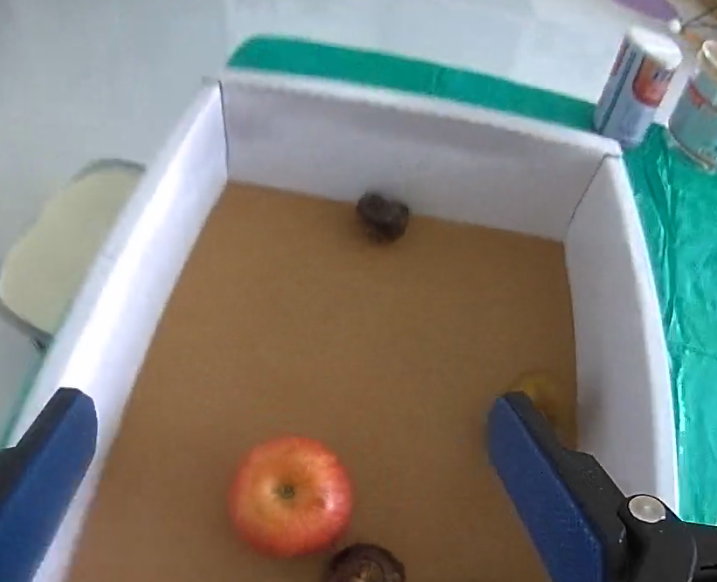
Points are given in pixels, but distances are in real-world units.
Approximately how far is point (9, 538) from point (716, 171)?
666mm

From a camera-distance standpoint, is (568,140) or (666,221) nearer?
(568,140)

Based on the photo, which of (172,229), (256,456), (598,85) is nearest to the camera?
(256,456)

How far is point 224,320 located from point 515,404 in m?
0.27

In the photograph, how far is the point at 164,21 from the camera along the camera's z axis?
157.1cm

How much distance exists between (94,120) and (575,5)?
73.27 inches

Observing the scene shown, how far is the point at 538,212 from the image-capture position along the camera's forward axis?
0.40 m

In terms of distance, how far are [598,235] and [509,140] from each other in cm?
8.9

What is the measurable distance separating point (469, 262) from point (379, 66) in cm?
25.7

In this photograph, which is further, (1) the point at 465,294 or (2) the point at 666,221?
(2) the point at 666,221

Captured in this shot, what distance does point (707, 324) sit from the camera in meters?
0.39

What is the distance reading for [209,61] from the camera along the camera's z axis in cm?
144.8

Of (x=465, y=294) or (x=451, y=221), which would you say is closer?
(x=465, y=294)

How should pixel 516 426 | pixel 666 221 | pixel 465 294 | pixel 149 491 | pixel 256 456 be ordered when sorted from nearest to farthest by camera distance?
pixel 516 426
pixel 256 456
pixel 149 491
pixel 465 294
pixel 666 221

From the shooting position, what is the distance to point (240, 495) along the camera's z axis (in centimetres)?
24.1

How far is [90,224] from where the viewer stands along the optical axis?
0.67 m

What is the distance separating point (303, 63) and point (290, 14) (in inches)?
51.01

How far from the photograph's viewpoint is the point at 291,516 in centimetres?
24.0

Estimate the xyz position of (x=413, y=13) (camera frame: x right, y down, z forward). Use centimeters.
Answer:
(21.1, -93.9, 166.8)

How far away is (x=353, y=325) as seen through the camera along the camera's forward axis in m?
0.35

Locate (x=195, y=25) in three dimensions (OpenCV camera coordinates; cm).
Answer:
(-51.9, -86.9, 155.4)

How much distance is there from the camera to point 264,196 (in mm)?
412

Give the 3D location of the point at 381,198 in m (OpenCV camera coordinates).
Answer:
(0.018, -0.069, 0.402)
